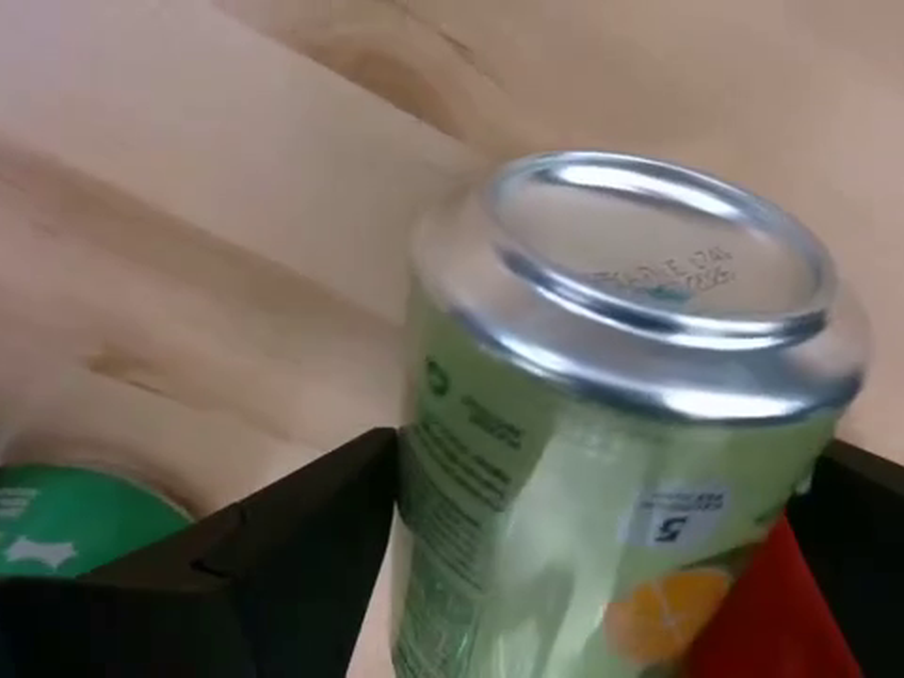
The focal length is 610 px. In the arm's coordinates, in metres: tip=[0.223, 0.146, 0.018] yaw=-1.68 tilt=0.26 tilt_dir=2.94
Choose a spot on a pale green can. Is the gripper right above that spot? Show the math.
Pale green can: at (597, 434)
Spot straight below the gripper: (597, 446)
Gap right in the image ≈ -0.002 m
Gap up in the image ≈ 0.023 m
Image right, in the arm's axes = (cos(yaw), sin(yaw)) = (cos(-1.68), sin(-1.68)) = (-0.109, -0.994)
Image up, in the arm's axes = (-sin(yaw), cos(yaw)) = (0.994, -0.109)
Move = gap right · image right + gap up · image up = -0.002 · (-0.109, -0.994) + 0.023 · (0.994, -0.109) = (0.023, -0.001) m
Goal = tip + move = (0.223, 0.146) + (0.023, -0.001) = (0.246, 0.145) m
Distance to move = √(0.023² + (-0.001)²) = 0.023 m
Lined up (within 0.02 m)? 0.023 ≥ 0.02, so no
